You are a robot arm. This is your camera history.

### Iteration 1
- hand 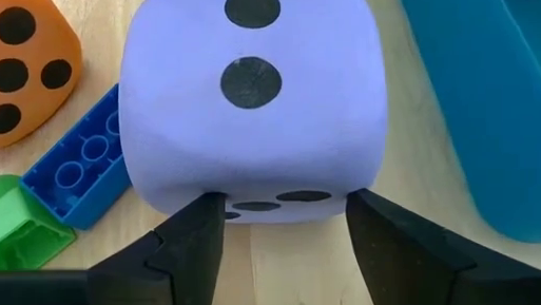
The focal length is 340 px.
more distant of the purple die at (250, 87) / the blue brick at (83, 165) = the blue brick
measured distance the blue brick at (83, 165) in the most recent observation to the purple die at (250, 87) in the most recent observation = 102 mm
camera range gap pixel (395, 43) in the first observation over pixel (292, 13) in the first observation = 107 mm

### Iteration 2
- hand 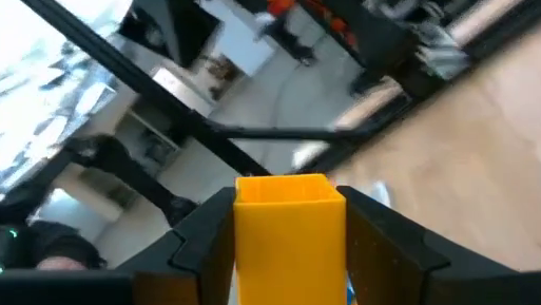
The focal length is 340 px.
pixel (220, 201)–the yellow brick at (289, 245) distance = 22 mm
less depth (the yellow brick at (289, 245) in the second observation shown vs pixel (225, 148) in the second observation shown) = the yellow brick at (289, 245) in the second observation shown
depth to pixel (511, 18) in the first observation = 121 mm

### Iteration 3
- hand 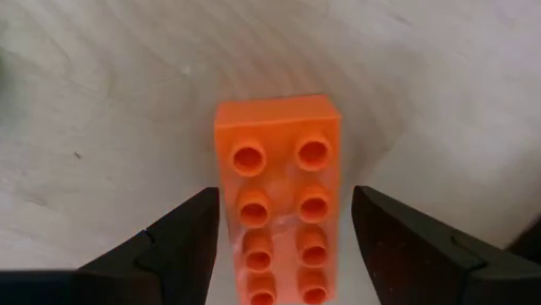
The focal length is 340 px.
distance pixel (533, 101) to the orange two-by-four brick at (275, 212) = 88 mm

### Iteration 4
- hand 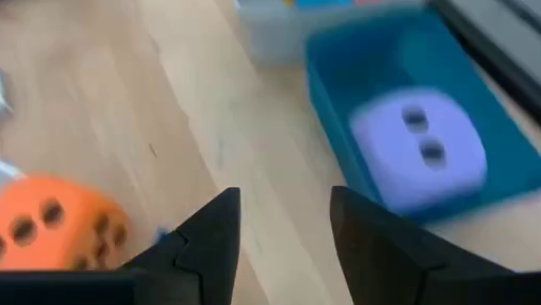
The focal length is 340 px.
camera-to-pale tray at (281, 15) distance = 298 mm
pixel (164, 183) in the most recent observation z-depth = 319 mm
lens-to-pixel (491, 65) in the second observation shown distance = 538 mm
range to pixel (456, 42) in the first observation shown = 158 mm
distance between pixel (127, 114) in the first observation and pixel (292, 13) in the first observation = 57 mm
